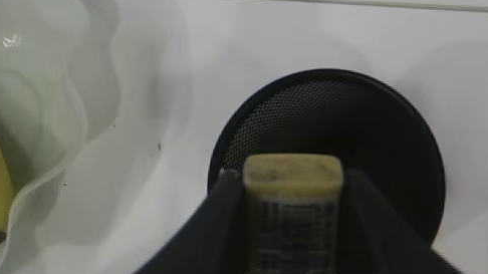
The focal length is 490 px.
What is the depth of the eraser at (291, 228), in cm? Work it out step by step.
Real span ~ 1.9 cm
Endpoints: (250, 228), (336, 228)
Apparent span = 336 - 250 = 86 px
Depth = focal length * real span / apparent span = 490 * 1.9 / 86 = 10.8 cm
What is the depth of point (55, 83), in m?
0.323
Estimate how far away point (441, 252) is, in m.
0.251
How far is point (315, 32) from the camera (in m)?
0.308
